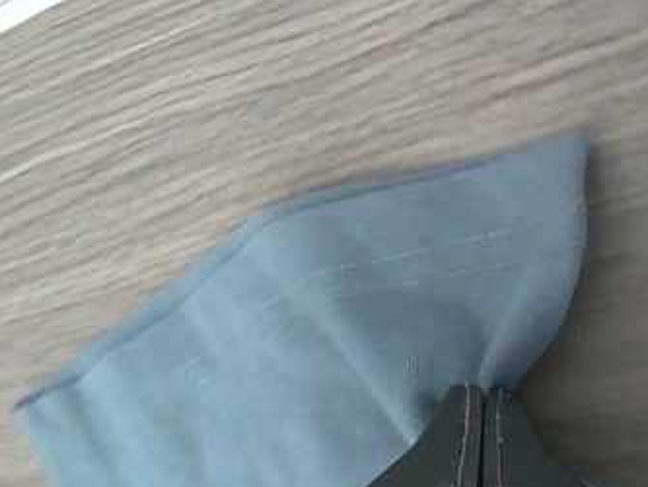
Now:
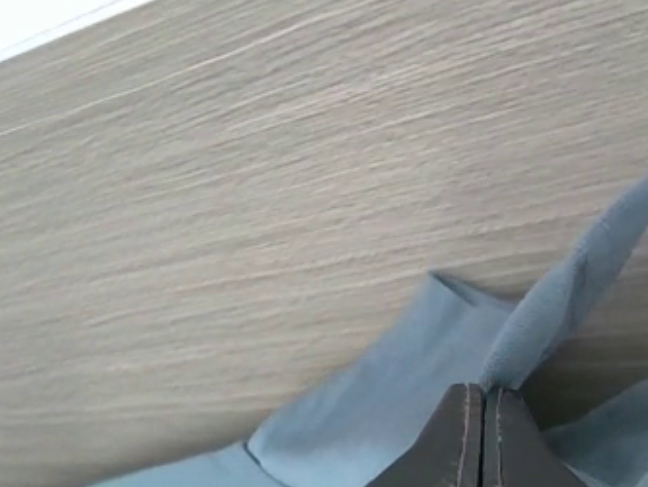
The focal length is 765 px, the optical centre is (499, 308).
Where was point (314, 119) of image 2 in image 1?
[68, 312]
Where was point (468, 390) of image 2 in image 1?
on the gripper
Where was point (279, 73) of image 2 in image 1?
[12, 238]
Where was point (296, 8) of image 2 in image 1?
[20, 138]
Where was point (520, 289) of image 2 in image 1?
out of view
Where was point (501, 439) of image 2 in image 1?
on the gripper
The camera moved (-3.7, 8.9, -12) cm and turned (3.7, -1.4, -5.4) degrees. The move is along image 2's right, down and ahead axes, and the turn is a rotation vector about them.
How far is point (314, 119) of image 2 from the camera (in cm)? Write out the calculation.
Same point in image 1: (68, 312)
Lens distortion: small
With the camera's turn undone = (68, 312) rotated by (-3.7, 1.4, 5.4) degrees = (91, 322)
Shift in x = 91 - 314 = -223 px
Pixels from centre = 91 - 499 = -408 px
Depth = (focal length * move right - pixels from centre * move ahead) / shift = (765 * (-3.7) - (-408) * (-12)) / (-223) = (-2830.5 - 4896) / (-223) = -7726.5 / (-223) = 34.6 cm
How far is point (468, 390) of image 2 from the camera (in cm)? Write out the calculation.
Same point in image 1: it moves with the camera, so can't triangulate
Estimated depth: about 13.7 cm
